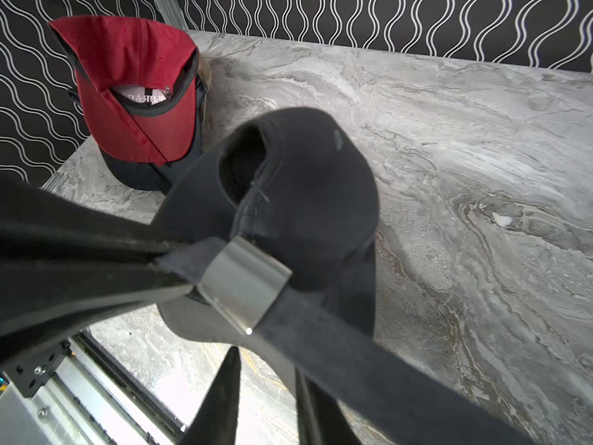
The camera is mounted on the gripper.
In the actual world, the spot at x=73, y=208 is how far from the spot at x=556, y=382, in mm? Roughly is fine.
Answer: 427 mm
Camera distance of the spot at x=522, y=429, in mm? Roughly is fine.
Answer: 275 mm
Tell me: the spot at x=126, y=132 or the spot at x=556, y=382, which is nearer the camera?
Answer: the spot at x=556, y=382
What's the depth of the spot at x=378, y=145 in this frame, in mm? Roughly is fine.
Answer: 447 mm
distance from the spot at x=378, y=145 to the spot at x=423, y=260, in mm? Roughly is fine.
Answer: 198 mm
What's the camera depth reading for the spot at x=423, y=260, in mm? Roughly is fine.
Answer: 354 mm
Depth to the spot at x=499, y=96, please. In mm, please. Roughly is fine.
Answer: 468 mm
